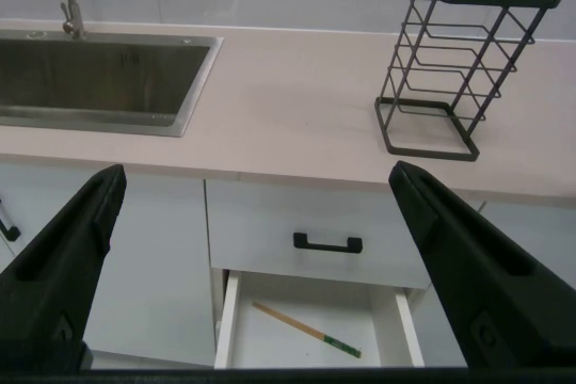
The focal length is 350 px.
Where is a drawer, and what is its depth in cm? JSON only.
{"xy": [354, 310], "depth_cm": 74.2}
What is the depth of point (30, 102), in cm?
91.8
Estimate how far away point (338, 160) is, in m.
0.464
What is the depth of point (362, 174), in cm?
44.3
